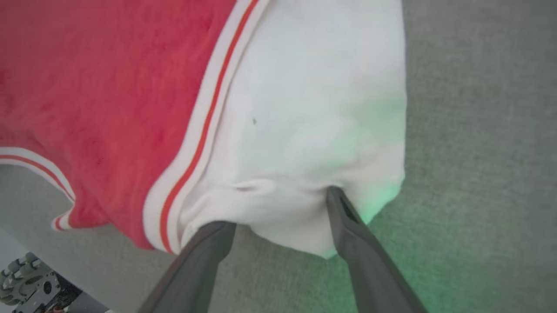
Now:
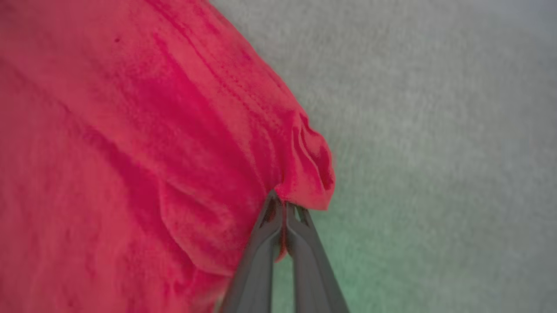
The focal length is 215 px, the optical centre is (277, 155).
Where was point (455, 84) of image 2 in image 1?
out of view
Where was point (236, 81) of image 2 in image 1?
out of view
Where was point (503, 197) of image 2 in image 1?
out of view
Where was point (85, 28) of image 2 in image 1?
out of view
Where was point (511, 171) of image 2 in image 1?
out of view
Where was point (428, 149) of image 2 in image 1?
out of view
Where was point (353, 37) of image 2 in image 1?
out of view
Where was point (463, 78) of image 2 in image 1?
out of view
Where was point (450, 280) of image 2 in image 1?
out of view
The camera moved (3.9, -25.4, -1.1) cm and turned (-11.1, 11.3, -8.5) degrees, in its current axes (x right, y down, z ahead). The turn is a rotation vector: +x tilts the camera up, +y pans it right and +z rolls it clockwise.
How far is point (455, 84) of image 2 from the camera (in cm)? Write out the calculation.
Match in image 1: out of view, so can't triangulate
Depth by eye: about 13.6 cm
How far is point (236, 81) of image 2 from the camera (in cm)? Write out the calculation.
Match in image 1: out of view, so can't triangulate
Depth by eye: about 12.4 cm
